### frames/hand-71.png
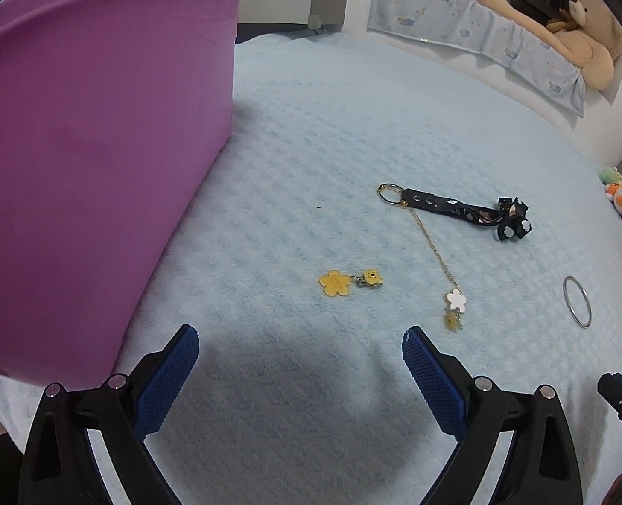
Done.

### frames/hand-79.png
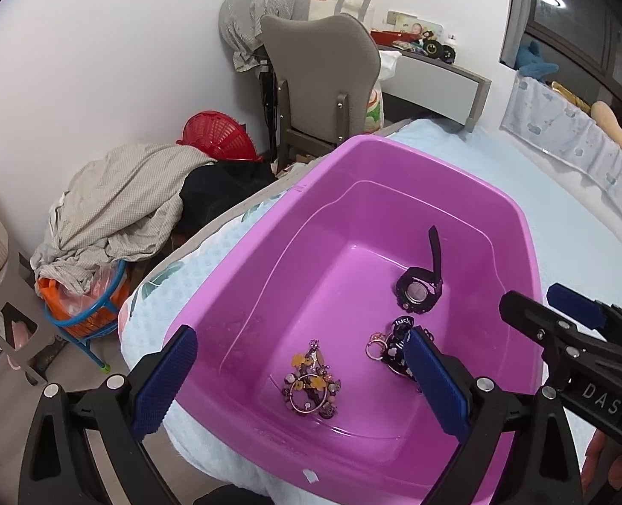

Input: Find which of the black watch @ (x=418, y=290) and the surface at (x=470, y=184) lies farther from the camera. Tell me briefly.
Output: The black watch @ (x=418, y=290) is the more distant one.
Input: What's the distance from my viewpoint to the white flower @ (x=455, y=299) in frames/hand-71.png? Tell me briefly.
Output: I'd say 17.3 cm.
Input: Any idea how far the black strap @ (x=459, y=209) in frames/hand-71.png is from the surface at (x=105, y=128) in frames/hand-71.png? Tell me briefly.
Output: 27.6 cm or so.
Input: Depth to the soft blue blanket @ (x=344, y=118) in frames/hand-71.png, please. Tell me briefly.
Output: Its depth is about 31.4 cm.
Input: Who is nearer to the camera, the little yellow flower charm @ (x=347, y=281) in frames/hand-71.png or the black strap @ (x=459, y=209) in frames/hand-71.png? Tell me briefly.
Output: Going with the little yellow flower charm.
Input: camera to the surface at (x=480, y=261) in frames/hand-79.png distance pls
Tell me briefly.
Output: Approximately 32.0 cm.
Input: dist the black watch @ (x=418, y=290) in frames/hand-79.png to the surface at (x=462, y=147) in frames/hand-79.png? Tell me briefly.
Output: Close to 70.4 cm.
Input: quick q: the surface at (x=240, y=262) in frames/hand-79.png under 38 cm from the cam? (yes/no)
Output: Yes
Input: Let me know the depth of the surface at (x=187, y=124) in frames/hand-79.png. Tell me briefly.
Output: I'd estimate 91.1 cm.
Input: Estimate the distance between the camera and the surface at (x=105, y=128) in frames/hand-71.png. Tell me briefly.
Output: I'd estimate 7.7 cm.
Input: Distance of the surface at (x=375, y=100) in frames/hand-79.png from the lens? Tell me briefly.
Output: The surface at (x=375, y=100) in frames/hand-79.png sits about 76.7 cm away.
